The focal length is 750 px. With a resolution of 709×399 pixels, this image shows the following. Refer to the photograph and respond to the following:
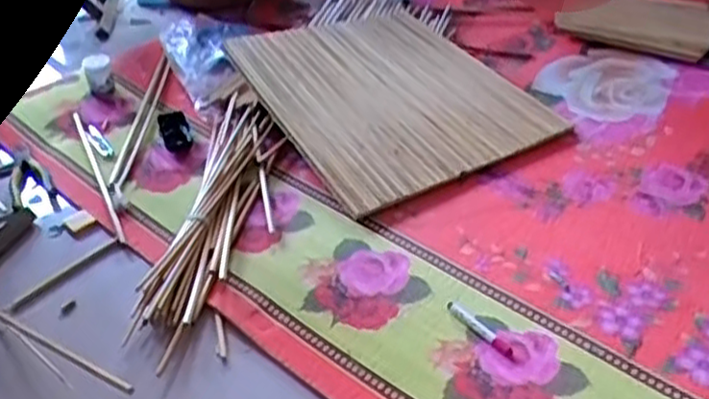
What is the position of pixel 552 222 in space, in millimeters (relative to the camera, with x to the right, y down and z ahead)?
(279, 33, 1062)

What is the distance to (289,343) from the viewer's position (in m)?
0.938

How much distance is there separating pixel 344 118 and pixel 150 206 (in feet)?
1.124

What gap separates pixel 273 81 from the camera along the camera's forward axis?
1.289 m

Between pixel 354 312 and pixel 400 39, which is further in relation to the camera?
pixel 400 39

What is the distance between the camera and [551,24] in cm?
142.1

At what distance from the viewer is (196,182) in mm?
1215

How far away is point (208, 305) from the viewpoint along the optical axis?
98.5 cm

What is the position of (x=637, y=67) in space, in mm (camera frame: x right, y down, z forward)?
(502, -234, 1339)

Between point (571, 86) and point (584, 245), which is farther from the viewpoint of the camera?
point (571, 86)

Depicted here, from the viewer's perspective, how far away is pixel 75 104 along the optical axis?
1406mm

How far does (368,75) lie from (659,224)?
0.540 metres

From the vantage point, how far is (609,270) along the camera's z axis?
1.002 m

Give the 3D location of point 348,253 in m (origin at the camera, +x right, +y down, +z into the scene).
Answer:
(-0.009, 0.075, 1.043)

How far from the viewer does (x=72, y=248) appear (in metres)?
1.104

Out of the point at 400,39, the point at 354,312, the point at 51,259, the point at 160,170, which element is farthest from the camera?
the point at 400,39

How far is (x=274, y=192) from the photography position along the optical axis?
3.907ft

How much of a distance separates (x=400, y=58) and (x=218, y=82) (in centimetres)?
33.9

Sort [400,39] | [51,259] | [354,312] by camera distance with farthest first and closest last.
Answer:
[400,39] → [51,259] → [354,312]

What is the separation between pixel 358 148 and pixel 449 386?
1.474 ft

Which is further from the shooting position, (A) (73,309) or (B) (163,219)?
(B) (163,219)

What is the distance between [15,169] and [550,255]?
87.1 centimetres

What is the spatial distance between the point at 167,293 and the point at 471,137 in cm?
52.7
